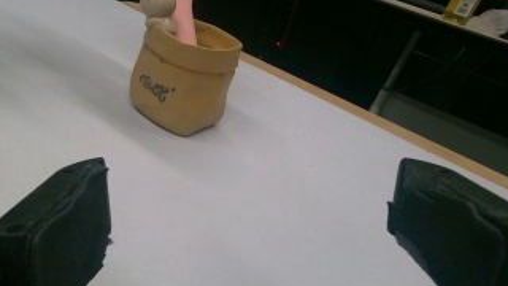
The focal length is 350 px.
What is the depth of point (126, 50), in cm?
41.6
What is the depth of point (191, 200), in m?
0.23
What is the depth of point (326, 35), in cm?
174.0
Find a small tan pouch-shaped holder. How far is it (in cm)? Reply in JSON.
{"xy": [183, 72], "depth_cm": 25.7}
